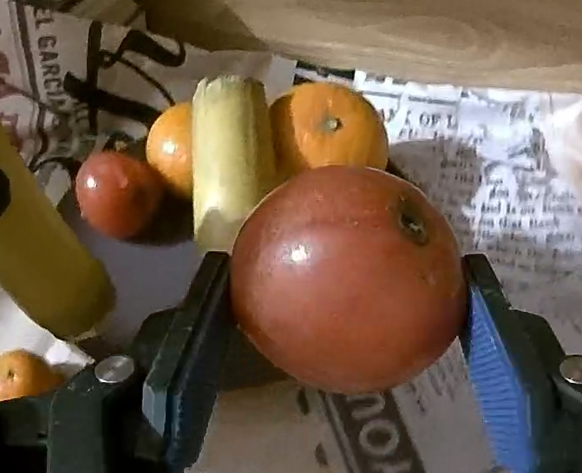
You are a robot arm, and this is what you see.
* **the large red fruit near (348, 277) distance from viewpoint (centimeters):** 10
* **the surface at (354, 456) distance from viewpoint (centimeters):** 20
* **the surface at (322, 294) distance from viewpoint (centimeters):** 10
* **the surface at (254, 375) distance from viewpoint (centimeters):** 21
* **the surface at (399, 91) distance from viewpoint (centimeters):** 34
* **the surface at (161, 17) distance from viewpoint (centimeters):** 39
